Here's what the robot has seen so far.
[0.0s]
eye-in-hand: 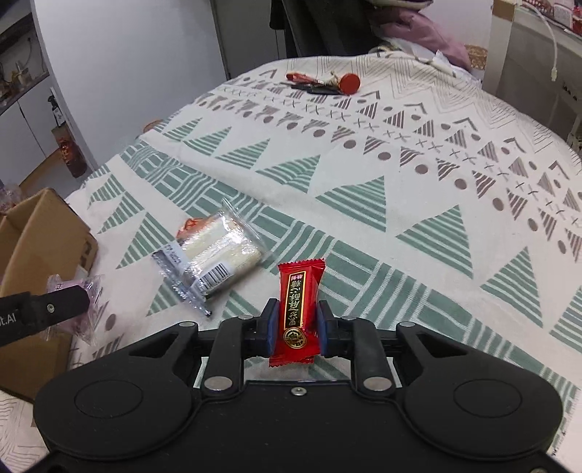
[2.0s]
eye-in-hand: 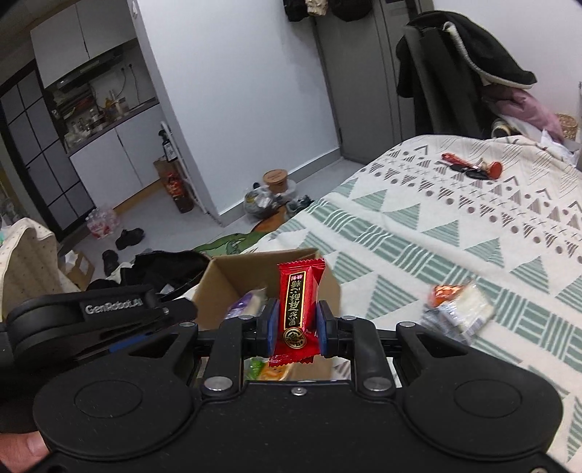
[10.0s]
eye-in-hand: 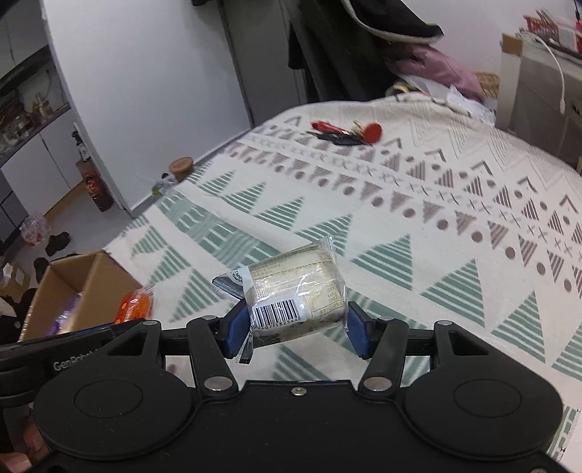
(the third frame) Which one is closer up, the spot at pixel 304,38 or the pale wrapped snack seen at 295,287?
the pale wrapped snack seen at 295,287
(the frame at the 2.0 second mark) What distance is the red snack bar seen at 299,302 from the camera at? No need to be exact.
0.13 meters
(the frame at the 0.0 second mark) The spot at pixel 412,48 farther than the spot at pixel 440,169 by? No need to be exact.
0.22 meters
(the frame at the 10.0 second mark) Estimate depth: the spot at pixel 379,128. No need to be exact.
0.45 meters
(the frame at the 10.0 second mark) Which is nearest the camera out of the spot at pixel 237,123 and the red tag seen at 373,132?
the red tag seen at 373,132
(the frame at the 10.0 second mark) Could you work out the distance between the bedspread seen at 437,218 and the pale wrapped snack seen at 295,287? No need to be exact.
0.25 meters
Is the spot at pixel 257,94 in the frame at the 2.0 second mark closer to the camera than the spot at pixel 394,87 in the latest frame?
no
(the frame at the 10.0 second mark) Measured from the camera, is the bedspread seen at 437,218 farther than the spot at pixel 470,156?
no
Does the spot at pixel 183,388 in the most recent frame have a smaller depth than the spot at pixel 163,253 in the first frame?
yes
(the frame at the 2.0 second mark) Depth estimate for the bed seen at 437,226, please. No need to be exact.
0.41 meters
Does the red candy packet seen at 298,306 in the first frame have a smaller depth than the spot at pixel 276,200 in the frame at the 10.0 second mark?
yes
